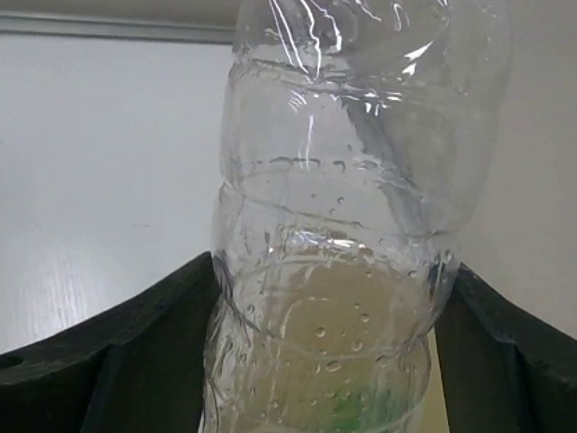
### does the camera sit more than 0.9 metres from the spot at (132,172)
No.

### What's the distance to the spot at (569,165) from the camera position (metres)? Answer in a sentence.
From the viewpoint of this photo, the spot at (569,165) is 0.538 metres away.

### Which of the two, the spot at (146,224) or the spot at (235,32), is further from the camera? Answer in a sentence.
Given the spot at (146,224) and the spot at (235,32), the farther one from the lens is the spot at (235,32).

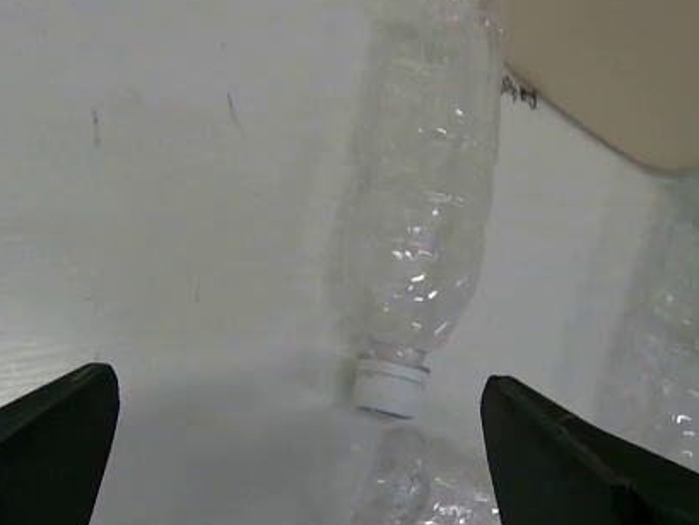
### does the camera sit more than 0.9 metres from the spot at (340,79)
No.

### What's the distance to the spot at (209,303) from the camera position (metres)? Answer in a sentence.
From the viewpoint of this photo, the spot at (209,303) is 0.299 metres away.

### Which of the two, the spot at (286,330) or the spot at (400,7), is further from the camera? Answer in a sentence.
Given the spot at (286,330) and the spot at (400,7), the farther one from the lens is the spot at (400,7).

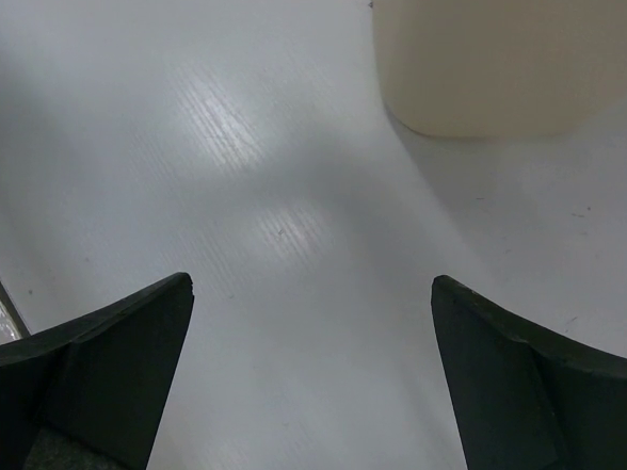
### does the camera sit more than 0.1 metres from the spot at (441,108)
Yes.

### What's the distance to the spot at (142,51) from the camera position (metres)? Answer in a sentence.
From the viewpoint of this photo, the spot at (142,51) is 0.356 metres away.

### Which of the two, the spot at (41,5) or the spot at (591,282), is further from the camera? Answer in a sentence.
Given the spot at (41,5) and the spot at (591,282), the farther one from the lens is the spot at (41,5).

